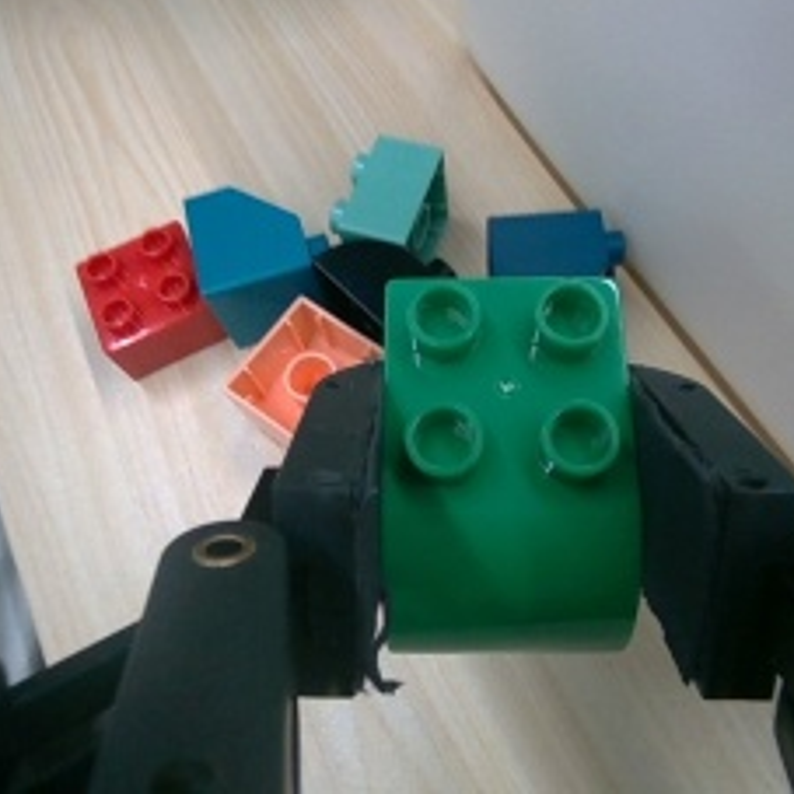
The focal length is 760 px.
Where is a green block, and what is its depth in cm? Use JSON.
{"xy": [512, 522], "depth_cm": 9.0}
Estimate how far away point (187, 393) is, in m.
0.213
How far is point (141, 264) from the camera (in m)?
0.209
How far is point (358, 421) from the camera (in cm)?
8.6
